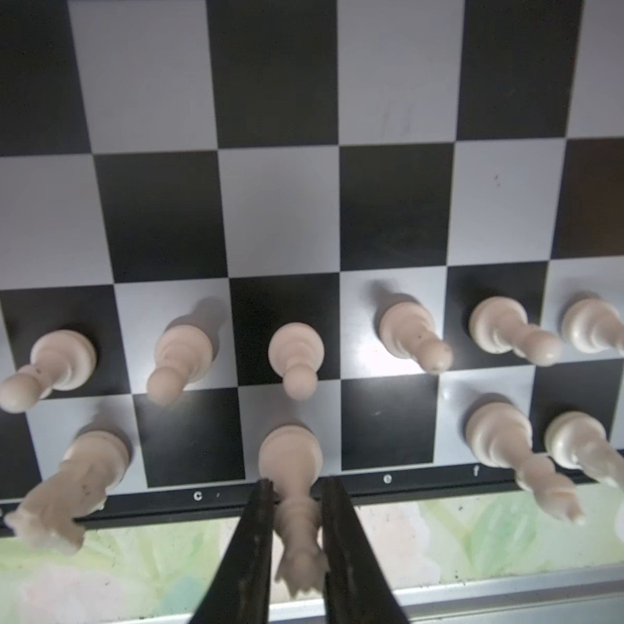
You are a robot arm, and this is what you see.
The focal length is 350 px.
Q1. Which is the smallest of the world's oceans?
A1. The Arctic Ocean

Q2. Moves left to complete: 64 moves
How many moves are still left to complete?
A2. There are 64 moves left to complete.

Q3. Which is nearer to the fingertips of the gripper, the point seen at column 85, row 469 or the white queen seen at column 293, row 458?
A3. the white queen

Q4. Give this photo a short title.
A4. Gripper at the Chessboard

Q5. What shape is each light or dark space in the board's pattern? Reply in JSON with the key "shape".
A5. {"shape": "square"}

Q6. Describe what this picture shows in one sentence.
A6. A dark gripper reaches in from the bottom edge around a tall white chess piece, with other white pieces lined up on a checkered board.

